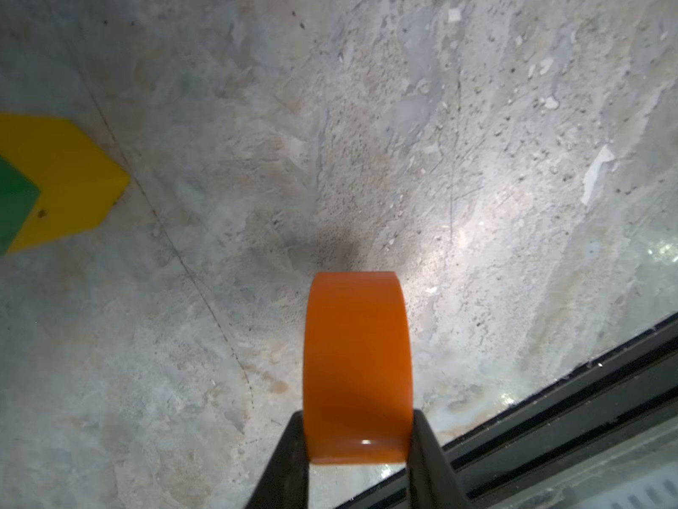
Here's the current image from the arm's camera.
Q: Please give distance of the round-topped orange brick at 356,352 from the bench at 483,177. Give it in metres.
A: About 0.090m apart.
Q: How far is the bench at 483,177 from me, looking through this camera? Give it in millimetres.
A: The depth is 120mm.
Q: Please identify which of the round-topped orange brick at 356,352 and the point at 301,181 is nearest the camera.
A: That's the round-topped orange brick at 356,352.
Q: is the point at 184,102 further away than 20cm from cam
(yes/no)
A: no
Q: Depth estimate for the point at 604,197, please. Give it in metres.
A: It's roughly 0.117m from the lens.
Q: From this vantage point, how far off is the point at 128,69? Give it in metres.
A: Close to 0.121m.
